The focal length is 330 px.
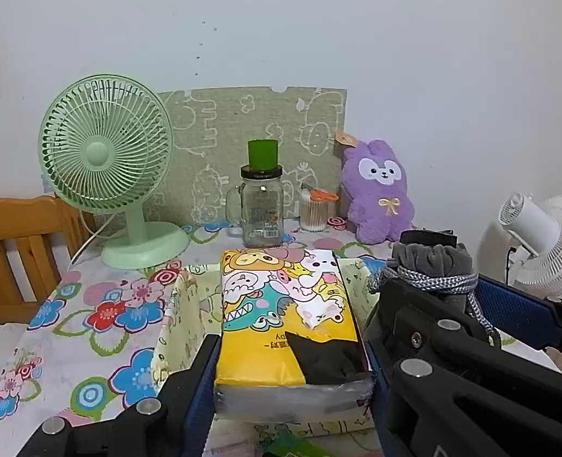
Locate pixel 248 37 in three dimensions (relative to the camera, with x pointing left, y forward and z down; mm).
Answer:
(67, 582, -379)

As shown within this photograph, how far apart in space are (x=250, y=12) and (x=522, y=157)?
0.80 metres

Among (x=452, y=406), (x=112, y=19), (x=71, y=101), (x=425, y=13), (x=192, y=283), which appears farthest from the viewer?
(x=425, y=13)

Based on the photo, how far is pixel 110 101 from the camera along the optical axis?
39.6cm

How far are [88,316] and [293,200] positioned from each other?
1.543 ft

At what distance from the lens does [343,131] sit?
681 mm

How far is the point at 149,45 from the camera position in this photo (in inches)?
21.93

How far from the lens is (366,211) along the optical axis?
60.8 centimetres

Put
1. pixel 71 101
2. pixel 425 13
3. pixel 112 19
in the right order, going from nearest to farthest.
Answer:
pixel 71 101 < pixel 112 19 < pixel 425 13

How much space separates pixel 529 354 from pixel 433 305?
0.37 meters

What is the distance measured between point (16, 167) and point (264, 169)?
0.59m

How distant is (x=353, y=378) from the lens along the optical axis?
8.7 centimetres

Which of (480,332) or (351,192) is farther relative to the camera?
(351,192)

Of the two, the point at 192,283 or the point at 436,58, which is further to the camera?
the point at 436,58

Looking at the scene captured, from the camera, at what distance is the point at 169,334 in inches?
9.88

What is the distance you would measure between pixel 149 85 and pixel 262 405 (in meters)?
0.66

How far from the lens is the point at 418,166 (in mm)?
730

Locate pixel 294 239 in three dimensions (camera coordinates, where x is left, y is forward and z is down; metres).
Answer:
(-0.025, 0.631, 0.020)

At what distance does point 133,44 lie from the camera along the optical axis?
0.55 metres

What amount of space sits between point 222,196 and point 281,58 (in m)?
0.31

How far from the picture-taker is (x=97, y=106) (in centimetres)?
39.3

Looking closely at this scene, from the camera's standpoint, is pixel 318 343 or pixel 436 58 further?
pixel 436 58

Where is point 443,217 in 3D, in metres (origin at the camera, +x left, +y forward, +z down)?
(-0.417, 0.790, -0.035)
